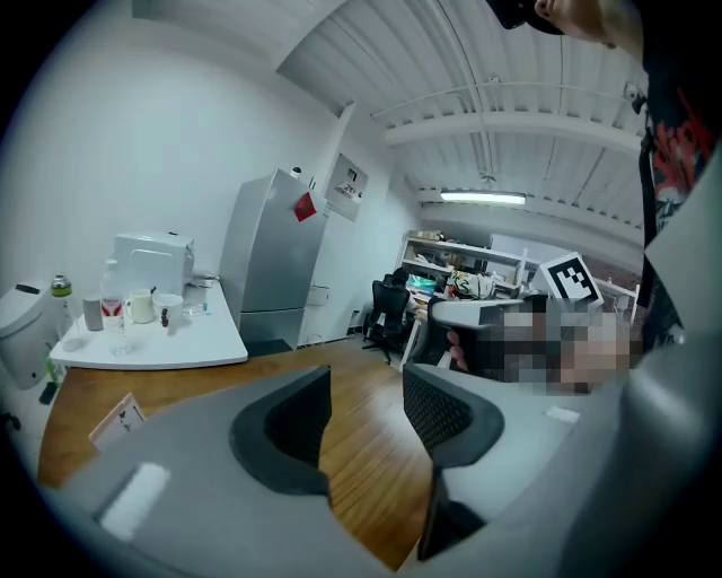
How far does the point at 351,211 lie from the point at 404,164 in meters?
1.73

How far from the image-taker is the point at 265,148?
3.564 ft

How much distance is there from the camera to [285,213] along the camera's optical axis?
936mm

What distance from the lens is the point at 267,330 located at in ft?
3.46

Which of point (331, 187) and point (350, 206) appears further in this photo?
point (350, 206)

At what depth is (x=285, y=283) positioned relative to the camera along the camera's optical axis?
1.09 m

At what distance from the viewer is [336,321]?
2187 millimetres

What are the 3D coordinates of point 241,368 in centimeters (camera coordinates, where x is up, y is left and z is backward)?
(-24.2, 35.5, -40.8)

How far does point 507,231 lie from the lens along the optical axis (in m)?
2.83

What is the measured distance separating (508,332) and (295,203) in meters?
1.15

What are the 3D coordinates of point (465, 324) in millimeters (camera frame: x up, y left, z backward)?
(-37, -97, -147)

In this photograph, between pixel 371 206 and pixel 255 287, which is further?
pixel 371 206

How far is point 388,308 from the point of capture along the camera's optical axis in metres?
2.13

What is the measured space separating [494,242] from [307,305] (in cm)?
384.4

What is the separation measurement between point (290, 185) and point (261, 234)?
34.4cm

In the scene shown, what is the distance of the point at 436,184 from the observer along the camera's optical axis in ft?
9.62

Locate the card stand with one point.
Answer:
(122, 417)

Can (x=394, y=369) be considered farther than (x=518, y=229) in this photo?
No
